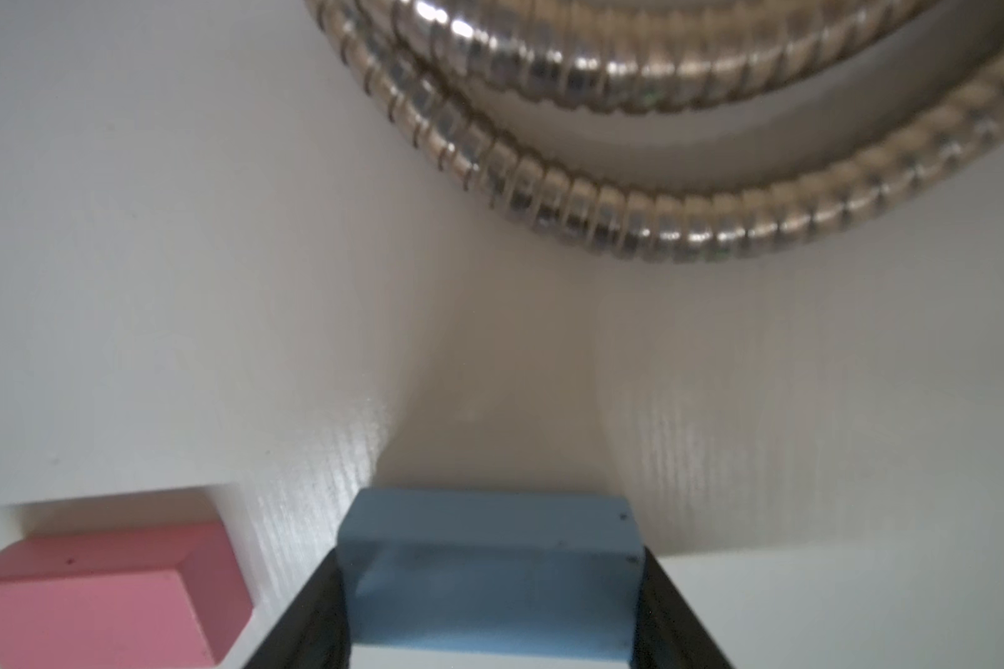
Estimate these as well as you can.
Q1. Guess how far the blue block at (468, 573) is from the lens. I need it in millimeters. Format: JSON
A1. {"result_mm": 82}

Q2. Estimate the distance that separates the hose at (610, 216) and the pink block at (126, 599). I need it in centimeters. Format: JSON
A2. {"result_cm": 12.8}

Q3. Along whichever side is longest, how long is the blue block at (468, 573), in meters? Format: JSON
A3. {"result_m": 0.059}

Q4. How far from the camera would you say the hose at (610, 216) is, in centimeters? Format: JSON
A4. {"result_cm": 6.9}

